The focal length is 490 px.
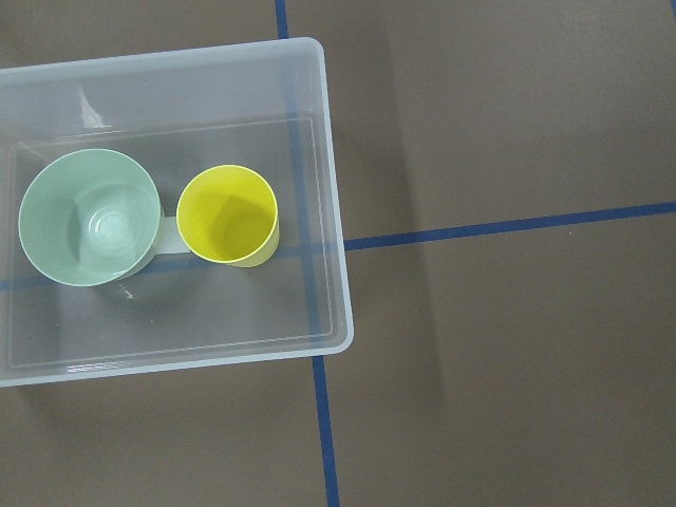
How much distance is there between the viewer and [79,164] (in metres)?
0.430

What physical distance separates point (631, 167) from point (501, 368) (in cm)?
23.0

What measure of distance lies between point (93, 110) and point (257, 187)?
0.177 meters

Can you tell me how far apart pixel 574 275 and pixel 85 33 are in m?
0.531

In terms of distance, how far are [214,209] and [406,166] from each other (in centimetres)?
18.2

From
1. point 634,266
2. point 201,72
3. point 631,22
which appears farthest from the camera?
point 631,22

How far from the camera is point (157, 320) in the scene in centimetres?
44.0

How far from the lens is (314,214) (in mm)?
457

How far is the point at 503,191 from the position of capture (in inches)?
18.17

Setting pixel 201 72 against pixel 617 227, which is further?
pixel 617 227

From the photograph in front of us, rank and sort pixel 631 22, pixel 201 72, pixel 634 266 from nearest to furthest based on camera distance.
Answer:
pixel 201 72 → pixel 634 266 → pixel 631 22

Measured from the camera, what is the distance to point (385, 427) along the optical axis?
0.422 metres

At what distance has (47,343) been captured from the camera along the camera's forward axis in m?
0.436

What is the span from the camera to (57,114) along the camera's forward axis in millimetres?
444

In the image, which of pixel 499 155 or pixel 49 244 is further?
pixel 499 155

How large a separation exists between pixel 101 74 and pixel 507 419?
17.46 inches

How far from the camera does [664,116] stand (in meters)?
0.475

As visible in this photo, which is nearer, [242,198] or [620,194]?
[242,198]

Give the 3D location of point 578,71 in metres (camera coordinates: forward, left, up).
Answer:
(0.484, -0.237, 0.183)

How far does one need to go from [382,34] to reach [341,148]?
0.129 m

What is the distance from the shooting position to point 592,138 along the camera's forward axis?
471 millimetres

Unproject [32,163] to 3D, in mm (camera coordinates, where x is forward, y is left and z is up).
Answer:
(469, 293, 89)

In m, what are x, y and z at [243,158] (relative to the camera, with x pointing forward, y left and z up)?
(0.468, 0.091, 0.093)
